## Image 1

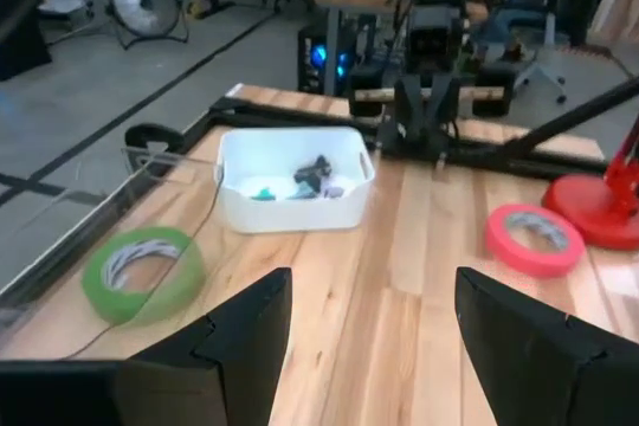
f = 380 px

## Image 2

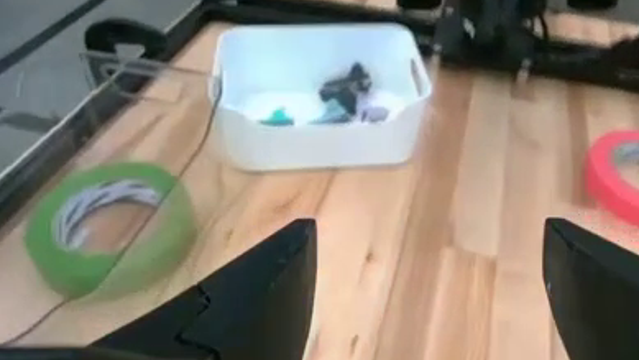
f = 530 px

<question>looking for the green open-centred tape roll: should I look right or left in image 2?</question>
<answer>left</answer>
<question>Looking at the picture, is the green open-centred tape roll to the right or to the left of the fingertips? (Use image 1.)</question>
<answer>left</answer>
